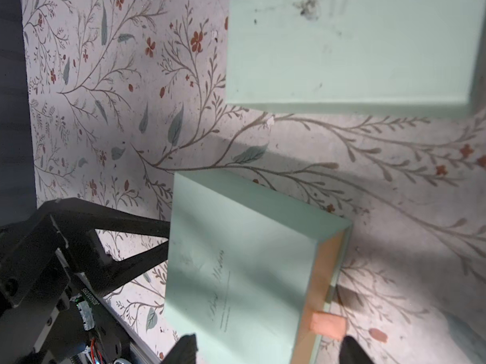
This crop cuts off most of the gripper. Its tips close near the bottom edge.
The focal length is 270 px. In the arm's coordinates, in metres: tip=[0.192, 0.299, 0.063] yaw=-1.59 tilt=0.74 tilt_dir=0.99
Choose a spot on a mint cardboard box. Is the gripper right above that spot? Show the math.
Mint cardboard box: at (349, 38)
Going straight down, the gripper lands at: (294, 332)
Offset right in the picture ≈ 0.019 m
Offset up in the picture ≈ 0.098 m
Picture right, in the arm's axes = (cos(yaw), sin(yaw)) = (cos(-1.59), sin(-1.59)) = (-0.019, -1.000)
Picture up, in the arm's axes = (-sin(yaw), cos(yaw)) = (1.000, -0.019)
Move = offset right × picture right + offset up × picture up = 0.019 × (-0.019, -1.000) + 0.098 × (1.000, -0.019) = (0.098, -0.021) m
New position = tip + move = (0.192, 0.299) + (0.098, -0.021) = (0.290, 0.278) m
Distance to move = √(0.098² + (-0.021)²) = 0.100 m
Lined up (within 0.02 m)? 0.100 ≥ 0.02, so no
